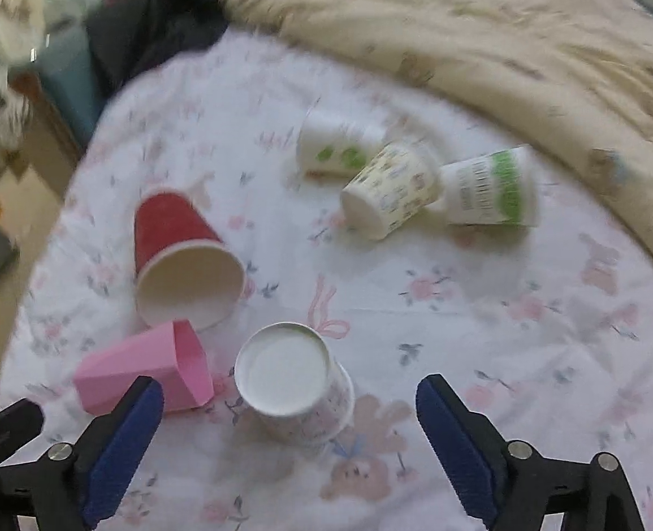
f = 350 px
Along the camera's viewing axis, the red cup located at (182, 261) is 22.4 centimeters out.
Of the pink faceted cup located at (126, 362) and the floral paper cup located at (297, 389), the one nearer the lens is the floral paper cup.
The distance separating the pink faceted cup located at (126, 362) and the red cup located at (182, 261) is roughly 8.0 centimeters.
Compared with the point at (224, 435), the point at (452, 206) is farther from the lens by 5.7 centimeters.
